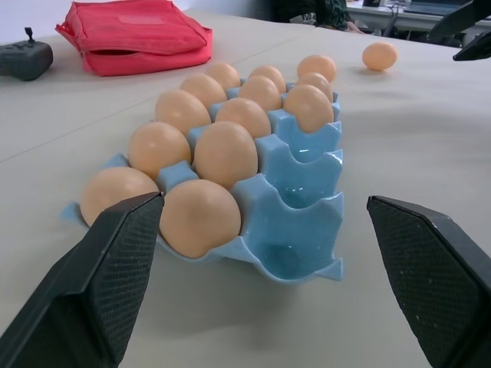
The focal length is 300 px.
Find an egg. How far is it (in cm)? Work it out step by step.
Location: (200, 220)
Endpoints: (163, 235), (232, 197)
Size in pixels = √((232 - 163)² + (235 - 197)²) = 79 px
Actual size ≈ 3.6 cm
Depth = focal length × actual size / size in pixels = 300 × 3.6 / 79 = 13.7 cm
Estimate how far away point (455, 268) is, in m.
0.062
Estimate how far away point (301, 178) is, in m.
0.190
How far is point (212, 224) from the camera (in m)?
0.134
